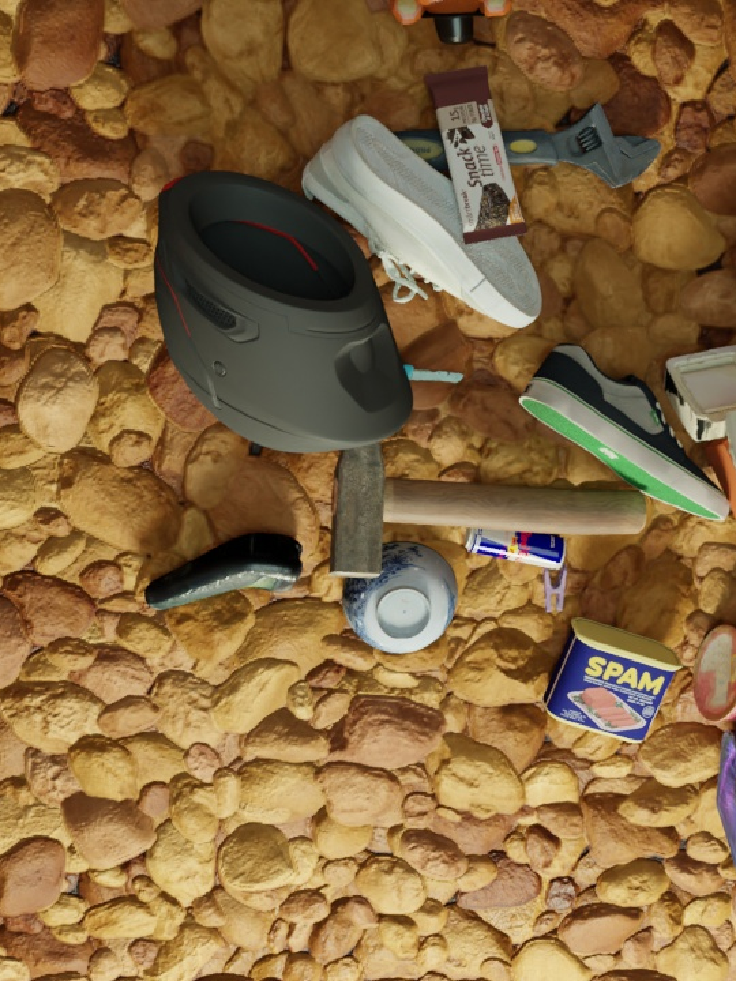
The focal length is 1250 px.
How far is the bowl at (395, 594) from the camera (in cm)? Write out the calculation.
Edges: (342, 597), (457, 597)
True size across the view ≈ 10.9 cm
Size in pixels = 457 - 342 = 115 px
Distance from the camera = focal length * true size / size in pixels = 1250 * 10.9 / 115 = 118.5 cm
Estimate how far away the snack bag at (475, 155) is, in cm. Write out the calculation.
Edges: (455, 70), (496, 240)
True size across the view ≈ 14.9 cm
Size in pixels = sqrt((496 - 455)^2 + (240 - 70)^2) = 175 px
Distance from the camera = focal length * true size / size in pixels = 1250 * 14.9 / 175 = 106.4 cm
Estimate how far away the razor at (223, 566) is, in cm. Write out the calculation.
Edges: (144, 589), (302, 561)
True size across the view ≈ 14.9 cm
Size in pixels = sqrt((302 - 144)^2 + (589 - 561)^2) = 160 px
Distance from the camera = focal length * true size / size in pixels = 1250 * 14.9 / 160 = 116.4 cm
